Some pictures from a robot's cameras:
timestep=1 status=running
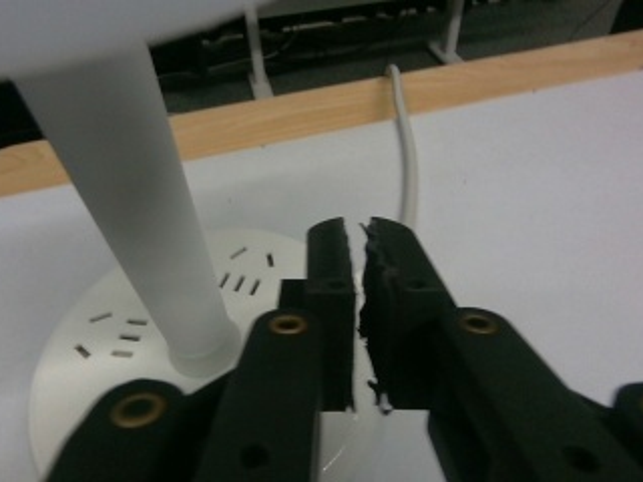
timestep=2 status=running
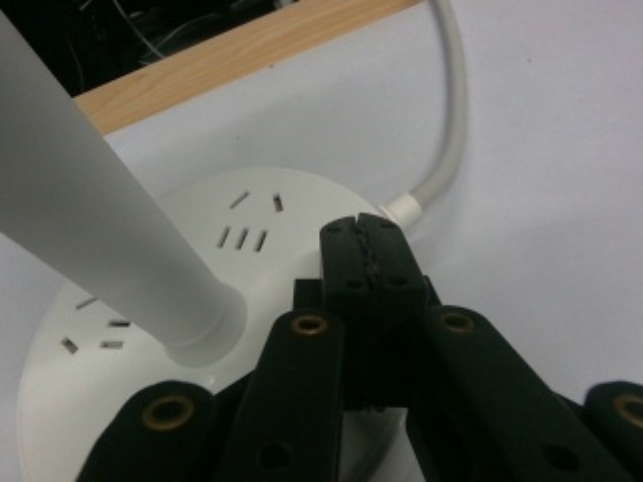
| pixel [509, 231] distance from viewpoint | 0.144 m |
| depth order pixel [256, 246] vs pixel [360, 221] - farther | pixel [256, 246] |
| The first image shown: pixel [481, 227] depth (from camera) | 0.222 m |
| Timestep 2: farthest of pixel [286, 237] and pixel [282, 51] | pixel [282, 51] |
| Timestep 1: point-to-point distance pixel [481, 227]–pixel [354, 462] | 0.138 m |
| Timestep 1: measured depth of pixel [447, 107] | 0.302 m |
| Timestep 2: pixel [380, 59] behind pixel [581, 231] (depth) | 0.073 m |
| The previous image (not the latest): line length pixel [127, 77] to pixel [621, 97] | 0.340 m |
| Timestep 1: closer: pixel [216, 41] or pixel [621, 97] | pixel [621, 97] |
